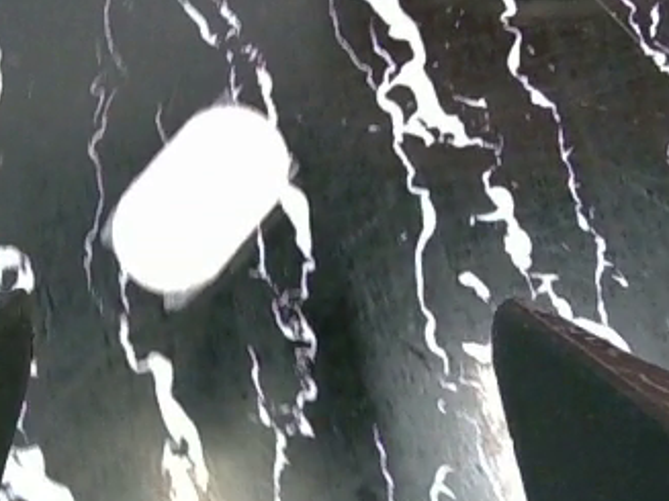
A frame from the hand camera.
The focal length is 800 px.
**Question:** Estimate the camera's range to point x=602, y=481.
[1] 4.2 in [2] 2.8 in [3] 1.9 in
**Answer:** 1

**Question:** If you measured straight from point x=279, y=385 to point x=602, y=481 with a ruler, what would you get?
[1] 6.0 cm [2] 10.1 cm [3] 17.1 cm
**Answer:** 3

